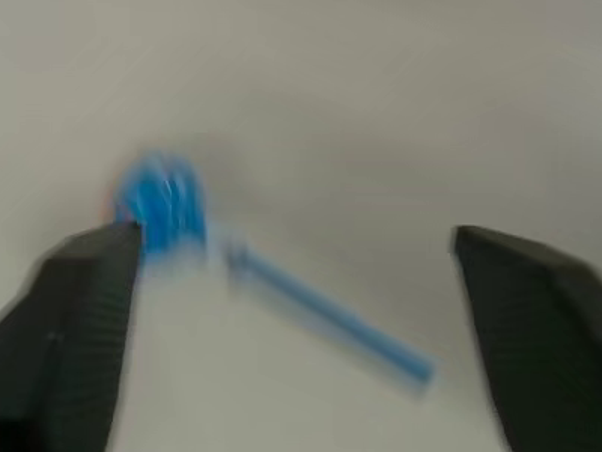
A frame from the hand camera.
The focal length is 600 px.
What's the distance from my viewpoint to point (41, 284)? Roughly 73 mm
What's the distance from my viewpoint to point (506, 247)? Roughly 88 mm
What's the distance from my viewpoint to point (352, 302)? Roughly 156 mm
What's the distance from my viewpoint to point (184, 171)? Roughly 165 mm
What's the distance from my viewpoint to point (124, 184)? Roughly 161 mm
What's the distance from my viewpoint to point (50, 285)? Roughly 73 mm
